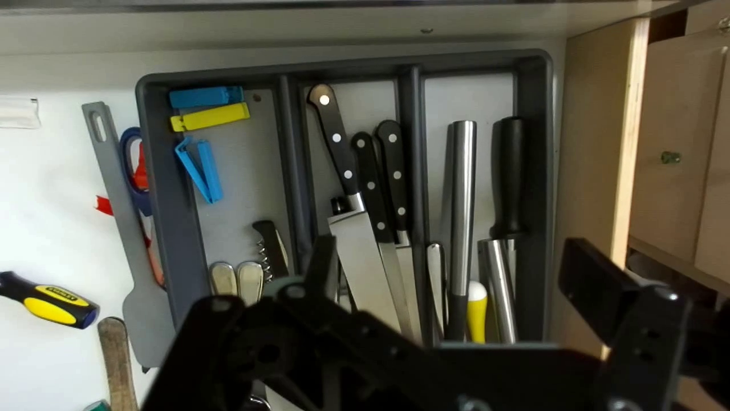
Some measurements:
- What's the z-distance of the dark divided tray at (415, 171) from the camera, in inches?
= 14.4
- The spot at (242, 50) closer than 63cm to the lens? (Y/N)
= Y
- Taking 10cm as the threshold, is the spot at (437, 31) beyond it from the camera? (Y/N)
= Y
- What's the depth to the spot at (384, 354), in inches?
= 3.3
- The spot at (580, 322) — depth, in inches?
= 14.7
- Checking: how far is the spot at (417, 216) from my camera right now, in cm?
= 38.2
